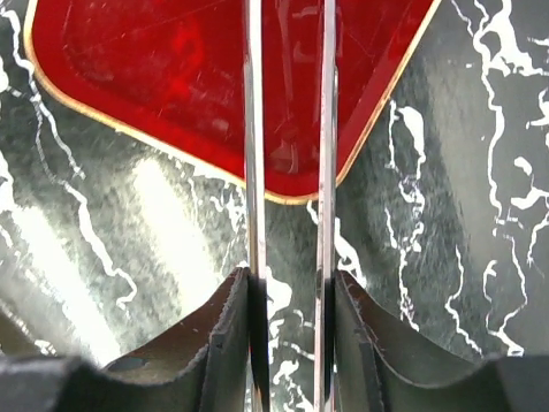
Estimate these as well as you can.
[request] how far away is the spot at pixel (82,28) from the camera in this shot
No need to be exact. Write numbers in words.
[reply] Twenty-three centimetres.
[request] Say how far the spot at pixel (116,25) is from the spot at pixel (290,45). No need to be exact. Write numbers in words.
[reply] Nine centimetres.
[request] what's the real distance the spot at pixel (82,28) to the spot at pixel (113,58)
No need to be exact. Write numbers in words.
[reply] Two centimetres.
[request] i need the depth for the spot at pixel (65,90)
No need to be exact. Write numbers in words.
[reply] Twenty-four centimetres.
